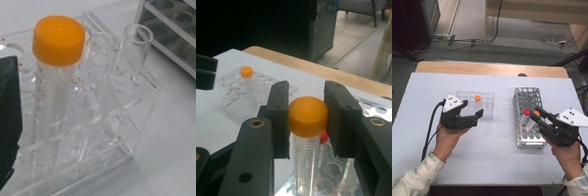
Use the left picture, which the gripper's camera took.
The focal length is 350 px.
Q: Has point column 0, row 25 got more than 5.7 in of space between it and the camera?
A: yes
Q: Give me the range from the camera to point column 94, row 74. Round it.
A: 20 cm
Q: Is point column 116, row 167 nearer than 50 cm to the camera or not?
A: yes
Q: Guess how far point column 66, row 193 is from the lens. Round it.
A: 23 cm
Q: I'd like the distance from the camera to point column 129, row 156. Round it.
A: 25 cm
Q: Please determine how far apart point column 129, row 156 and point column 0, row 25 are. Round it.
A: 18 cm
